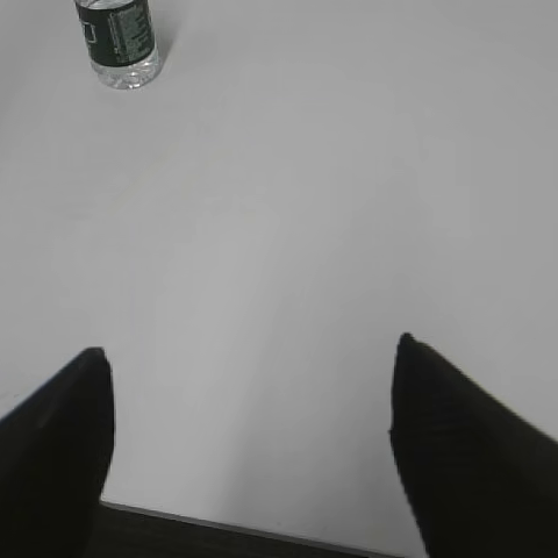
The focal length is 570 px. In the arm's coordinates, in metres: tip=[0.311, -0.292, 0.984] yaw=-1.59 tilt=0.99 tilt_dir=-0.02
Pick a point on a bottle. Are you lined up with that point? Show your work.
Bottle: pixel (117, 26)
Where the gripper would land if lowered vertically: (246, 529)
Gap right in the image ~ -0.102 m
Gap up in the image ~ 0.371 m
Image right, in the arm's axes = (cos(yaw), sin(yaw)) = (cos(-1.59), sin(-1.59)) = (-0.019, -1.000)
Image up, in the arm's axes = (-sin(yaw), cos(yaw)) = (1.000, -0.019)
Move = gap right * image right + gap up * image up = -0.102 * (-0.019, -1.000) + 0.371 * (1.000, -0.019) = (0.373, 0.095) m
Target = tip + move = (0.311, -0.292) + (0.373, 0.095) = (0.684, -0.197) m
Length of the move = sqrt(0.373**2 + 0.095**2) = 0.385 m
Lined up (within 0.02 m)? 0.385 >= 0.02, so no
